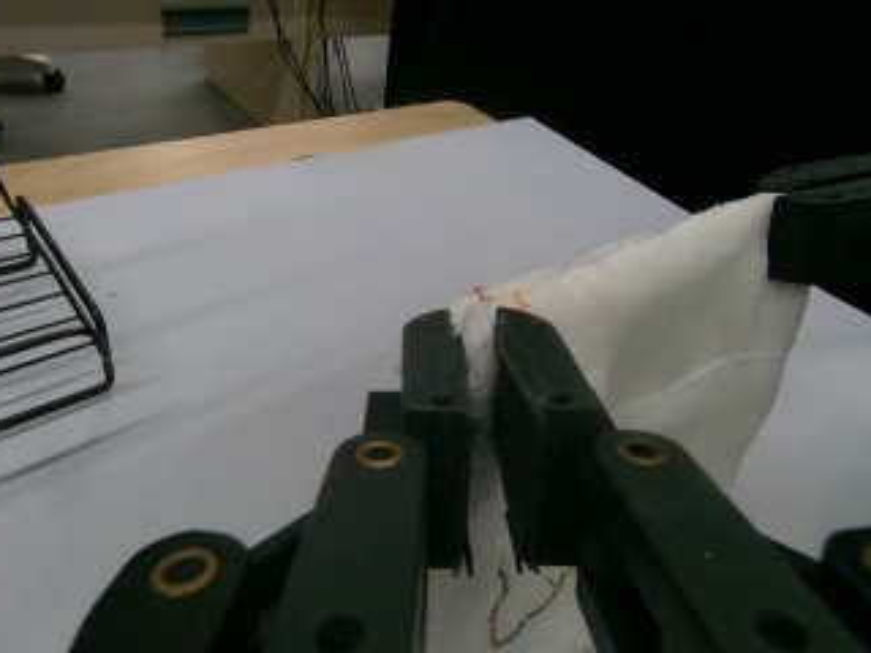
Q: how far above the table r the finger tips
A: 14.8 cm
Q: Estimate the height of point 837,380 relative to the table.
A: 0.0 cm
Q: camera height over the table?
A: 22.5 cm
